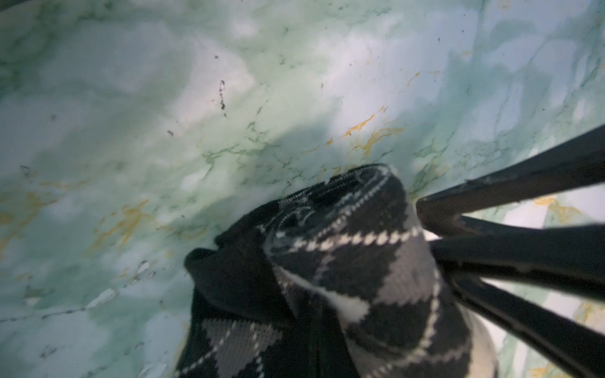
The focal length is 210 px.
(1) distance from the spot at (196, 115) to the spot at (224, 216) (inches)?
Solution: About 1.7 inches.
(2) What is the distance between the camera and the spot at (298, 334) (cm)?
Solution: About 6.3 centimeters.
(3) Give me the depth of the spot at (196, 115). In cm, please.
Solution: About 9.1 centimeters.
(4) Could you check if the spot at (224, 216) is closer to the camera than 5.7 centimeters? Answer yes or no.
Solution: No.
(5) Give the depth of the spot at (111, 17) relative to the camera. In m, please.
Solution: About 0.084 meters.
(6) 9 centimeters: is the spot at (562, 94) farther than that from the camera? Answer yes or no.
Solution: Yes.
